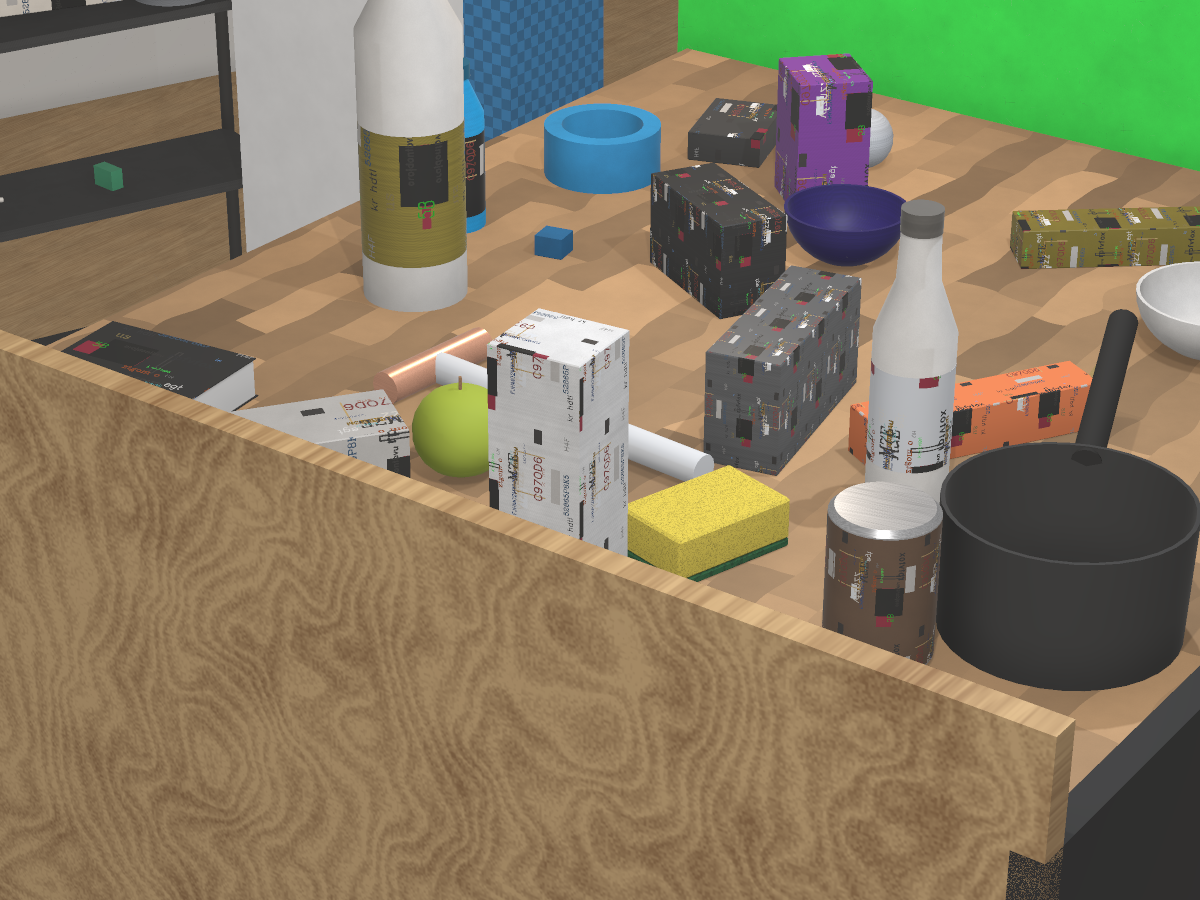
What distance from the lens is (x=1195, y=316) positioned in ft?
7.487

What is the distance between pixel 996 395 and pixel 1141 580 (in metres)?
0.351

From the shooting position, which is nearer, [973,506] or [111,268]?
[973,506]

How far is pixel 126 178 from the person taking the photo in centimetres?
366.7

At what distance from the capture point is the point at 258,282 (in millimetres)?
2359

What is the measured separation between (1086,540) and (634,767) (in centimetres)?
49.8

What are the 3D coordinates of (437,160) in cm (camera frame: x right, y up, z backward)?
(-13.2, 23.6, -225.1)

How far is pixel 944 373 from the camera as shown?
1.939m

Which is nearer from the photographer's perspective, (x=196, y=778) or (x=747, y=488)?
(x=196, y=778)

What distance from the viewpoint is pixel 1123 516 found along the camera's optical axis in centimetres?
189.3

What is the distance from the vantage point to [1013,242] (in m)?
2.415

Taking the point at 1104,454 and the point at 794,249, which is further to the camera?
the point at 794,249

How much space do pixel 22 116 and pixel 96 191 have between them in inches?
69.57

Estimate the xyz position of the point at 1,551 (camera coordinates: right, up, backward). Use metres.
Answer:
(-0.397, -0.067, -1.835)

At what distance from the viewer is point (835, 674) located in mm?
1432

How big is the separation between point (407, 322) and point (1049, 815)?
1025 mm

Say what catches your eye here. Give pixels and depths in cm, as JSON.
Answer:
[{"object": "bowl", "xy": [844, 222], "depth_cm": 244.3}]

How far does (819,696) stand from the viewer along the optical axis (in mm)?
1445
